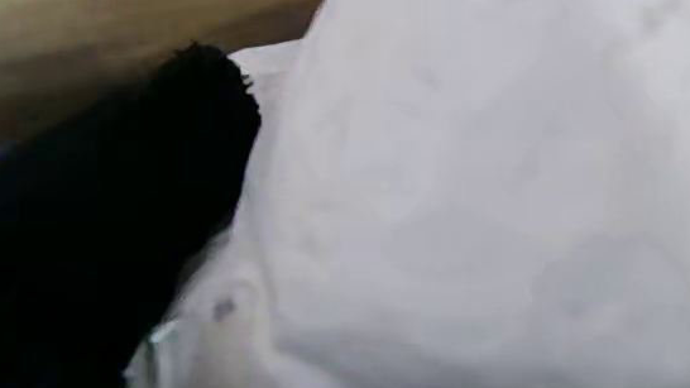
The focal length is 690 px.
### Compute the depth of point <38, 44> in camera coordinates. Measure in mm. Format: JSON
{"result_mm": 183}

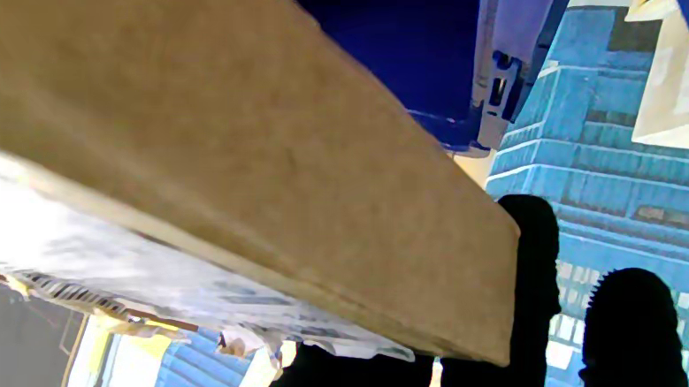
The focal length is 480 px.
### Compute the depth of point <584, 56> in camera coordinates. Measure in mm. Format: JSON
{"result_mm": 338}

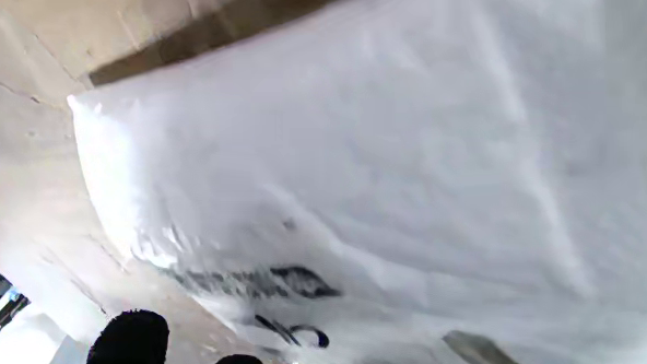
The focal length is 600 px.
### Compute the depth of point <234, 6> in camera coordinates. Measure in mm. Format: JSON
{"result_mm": 108}

